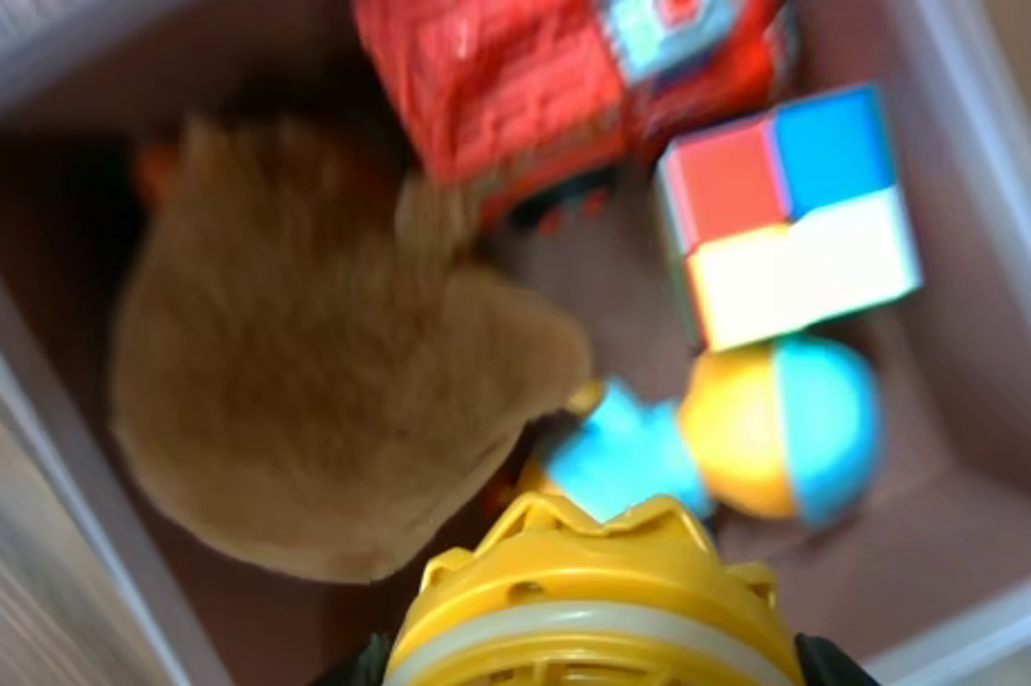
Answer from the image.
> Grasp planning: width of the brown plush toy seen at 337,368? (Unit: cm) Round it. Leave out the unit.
9
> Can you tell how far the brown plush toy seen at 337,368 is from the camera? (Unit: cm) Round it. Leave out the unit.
15
